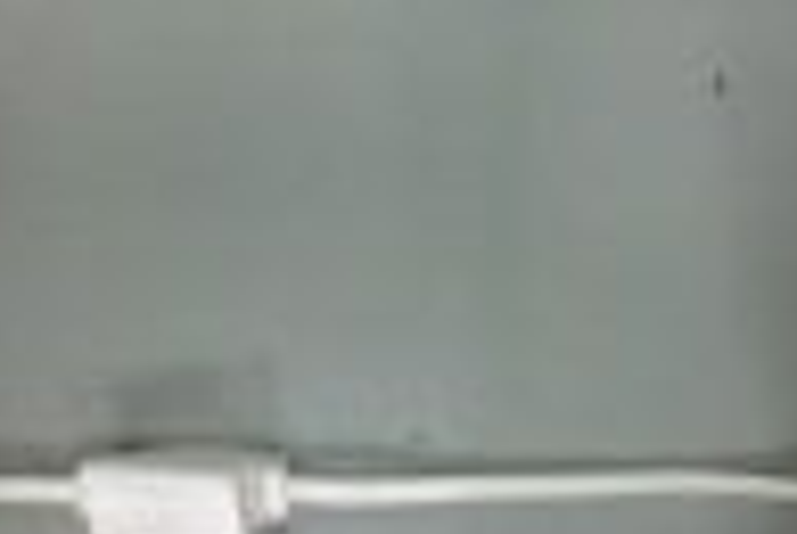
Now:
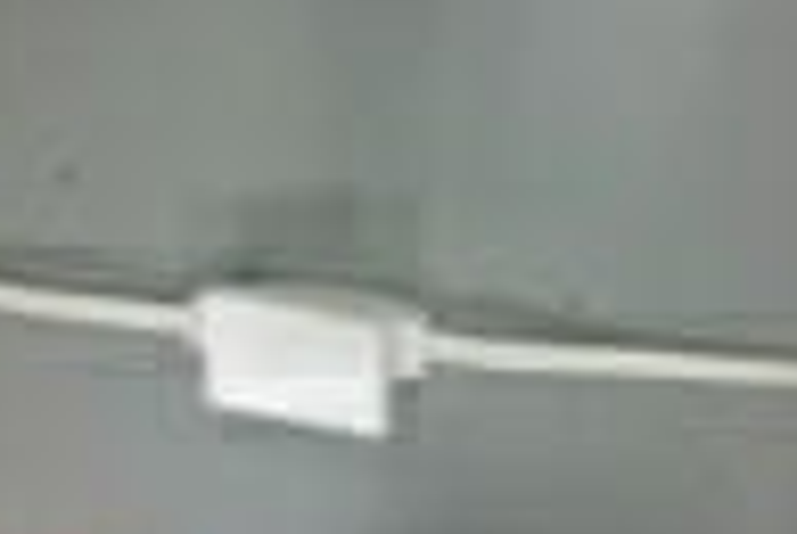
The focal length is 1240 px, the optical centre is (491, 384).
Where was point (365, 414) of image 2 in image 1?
out of view
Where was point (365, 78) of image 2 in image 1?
[206, 266]
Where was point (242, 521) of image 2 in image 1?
out of view
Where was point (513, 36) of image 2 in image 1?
[327, 220]
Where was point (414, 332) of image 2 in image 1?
[275, 479]
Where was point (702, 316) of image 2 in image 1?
[533, 441]
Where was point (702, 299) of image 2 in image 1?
[530, 426]
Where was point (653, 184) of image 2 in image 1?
[468, 331]
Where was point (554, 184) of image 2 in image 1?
[383, 339]
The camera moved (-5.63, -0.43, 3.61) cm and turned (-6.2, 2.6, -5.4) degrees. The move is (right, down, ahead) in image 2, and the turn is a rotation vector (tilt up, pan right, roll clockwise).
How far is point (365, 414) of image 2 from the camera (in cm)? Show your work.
Same point in image 1: out of view, so can't triangulate
Depth ≈ 29.1 cm
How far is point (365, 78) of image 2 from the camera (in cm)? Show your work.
Same point in image 1: (206, 266)
Lens distortion: small
Without the rotation = (206, 266) rotated by (6.2, -2.6, 5.4) degrees = (160, 97)
Disparity in x = 160 − 365 = -205 px
Pixels from centre = 160 − 491 = -331 px
Depth = (focal length × move right − pixels from centre × move ahead) / disparity = (1240 × (-5.63) − (-331) × 3.61) / (-205) = (-6981.2 − (-1194.91)) / (-205) = -5786.29 / (-205) = 28.2 cm
